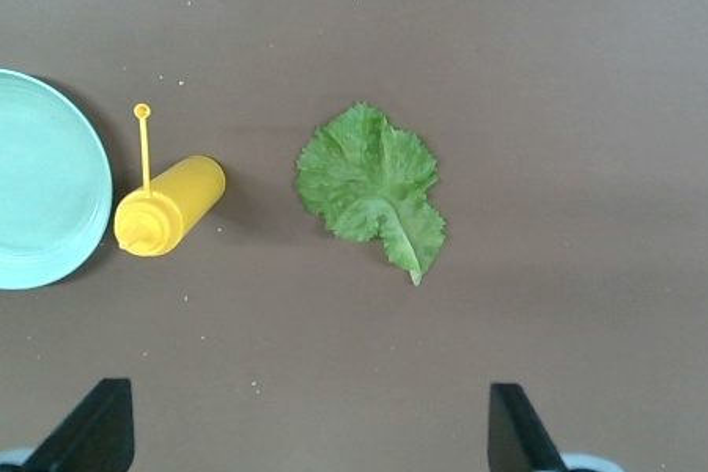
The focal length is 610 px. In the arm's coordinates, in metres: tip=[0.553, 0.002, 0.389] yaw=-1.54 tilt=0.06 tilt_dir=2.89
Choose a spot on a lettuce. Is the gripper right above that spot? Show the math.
Lettuce: pixel (372, 188)
Where the gripper would land: (347, 168)
Error right in the image ≈ 0.022 m
Error up in the image ≈ -0.018 m
Image right, in the arm's axes = (cos(yaw), sin(yaw)) = (cos(-1.54), sin(-1.54)) = (0.031, -1.000)
Image up, in the arm's axes = (-sin(yaw), cos(yaw)) = (1.000, 0.031)
Move = error right * image right + error up * image up = 0.022 * (0.031, -1.000) + (-0.018) * (1.000, 0.031) = (-0.017, -0.023) m
Target = tip + move = (0.553, 0.002) + (-0.017, -0.023) = (0.536, -0.021) m
Length of the move = sqrt((-0.017)^2 + (-0.023)^2) = 0.029 m
Lined up (within 0.02 m)? 0.029 >= 0.02, so no
